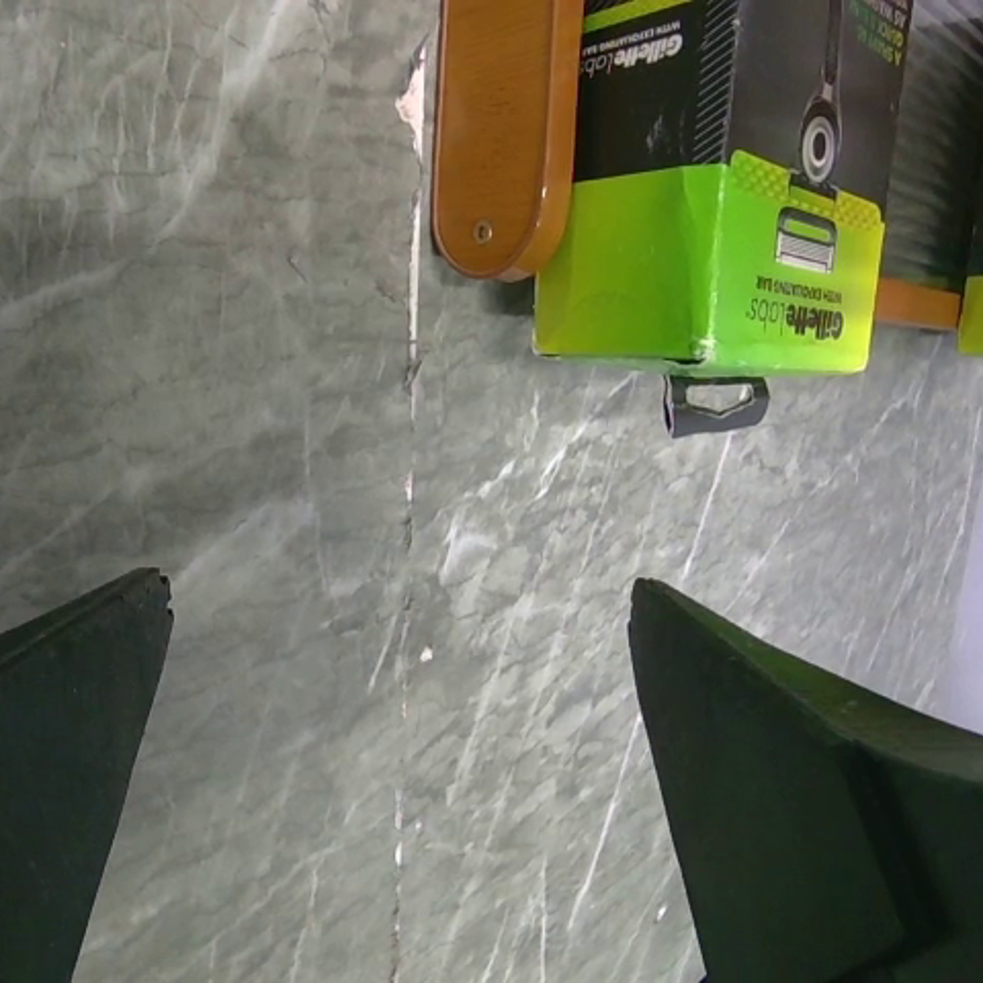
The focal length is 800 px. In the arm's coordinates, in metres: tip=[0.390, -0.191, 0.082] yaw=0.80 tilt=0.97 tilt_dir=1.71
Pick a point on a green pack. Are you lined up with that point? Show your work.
Green pack: pixel (721, 250)
Going straight down, the gripper lands at: (221, 529)
Gap right in the picture ≈ 0.084 m
Gap up in the picture ≈ 0.068 m
Picture right, in the arm's axes = (cos(yaw), sin(yaw)) = (cos(0.80), sin(0.80)) = (0.697, 0.717)
Picture up, in the arm's axes = (-sin(yaw), cos(yaw)) = (-0.717, 0.697)
Move = gap right × picture right + gap up × picture up = 0.084 × (0.697, 0.717) + 0.068 × (-0.717, 0.697) = (0.010, 0.108) m
Goal = tip + move = (0.390, -0.191) + (0.010, 0.108) = (0.400, -0.083) m
Length of the move = √(0.010² + 0.108²) = 0.108 m
Lined up (within 0.02 m)? 0.108 ≥ 0.02, so no
